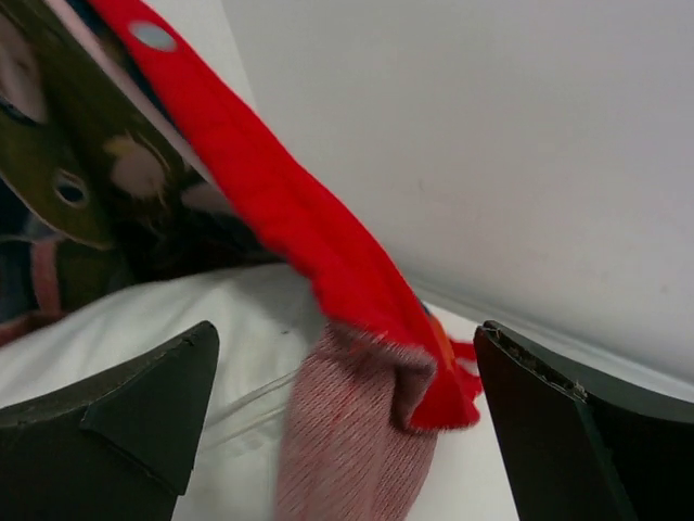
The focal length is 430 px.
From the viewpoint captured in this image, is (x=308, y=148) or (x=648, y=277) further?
(x=308, y=148)

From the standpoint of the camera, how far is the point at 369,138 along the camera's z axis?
2.379ft

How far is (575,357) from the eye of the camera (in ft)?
2.333

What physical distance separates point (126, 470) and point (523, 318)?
0.777 meters

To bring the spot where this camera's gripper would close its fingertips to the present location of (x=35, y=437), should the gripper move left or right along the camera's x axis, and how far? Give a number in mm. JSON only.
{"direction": "left", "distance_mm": 45}

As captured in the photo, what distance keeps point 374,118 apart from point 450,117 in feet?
0.447

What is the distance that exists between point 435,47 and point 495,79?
0.292 ft

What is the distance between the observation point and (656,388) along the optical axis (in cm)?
65.1

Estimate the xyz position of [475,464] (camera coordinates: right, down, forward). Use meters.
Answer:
(0.174, 0.284, 0.599)

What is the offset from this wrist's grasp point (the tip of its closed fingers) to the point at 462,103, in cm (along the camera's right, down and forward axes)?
(15.3, -24.1, 43.2)

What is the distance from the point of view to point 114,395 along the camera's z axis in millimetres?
84

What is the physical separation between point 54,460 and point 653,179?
1.984 feet

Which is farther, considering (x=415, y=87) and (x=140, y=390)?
(x=415, y=87)

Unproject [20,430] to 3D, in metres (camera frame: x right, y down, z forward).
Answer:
(-0.047, 0.024, 0.060)

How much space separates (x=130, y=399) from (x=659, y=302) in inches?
27.49

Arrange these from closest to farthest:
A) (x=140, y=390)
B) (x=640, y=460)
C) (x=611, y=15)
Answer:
(x=640, y=460)
(x=140, y=390)
(x=611, y=15)

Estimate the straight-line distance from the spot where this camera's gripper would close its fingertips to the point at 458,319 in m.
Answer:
0.670

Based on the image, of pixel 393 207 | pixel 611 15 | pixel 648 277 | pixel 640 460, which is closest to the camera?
pixel 640 460

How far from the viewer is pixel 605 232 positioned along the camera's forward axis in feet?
1.894

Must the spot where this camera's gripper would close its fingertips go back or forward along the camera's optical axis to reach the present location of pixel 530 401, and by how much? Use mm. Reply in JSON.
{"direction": "back", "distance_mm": 44}

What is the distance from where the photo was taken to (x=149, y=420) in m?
0.097

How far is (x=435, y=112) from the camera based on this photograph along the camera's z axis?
0.615 meters

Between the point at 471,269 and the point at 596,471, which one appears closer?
the point at 596,471

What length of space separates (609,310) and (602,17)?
0.421 m

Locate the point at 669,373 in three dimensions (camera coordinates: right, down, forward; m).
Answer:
(0.495, 0.172, 0.657)

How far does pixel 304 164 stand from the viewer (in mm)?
879

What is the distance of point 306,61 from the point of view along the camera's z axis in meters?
0.694
